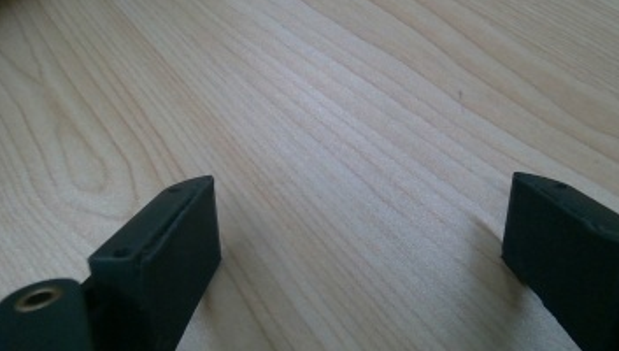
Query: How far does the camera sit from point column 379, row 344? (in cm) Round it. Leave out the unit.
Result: 9
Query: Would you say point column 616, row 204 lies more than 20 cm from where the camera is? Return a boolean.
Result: False
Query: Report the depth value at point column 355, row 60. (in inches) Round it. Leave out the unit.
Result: 5
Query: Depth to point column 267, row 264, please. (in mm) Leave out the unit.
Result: 102
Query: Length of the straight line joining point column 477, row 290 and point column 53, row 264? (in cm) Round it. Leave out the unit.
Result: 11
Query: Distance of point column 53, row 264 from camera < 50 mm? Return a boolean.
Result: False
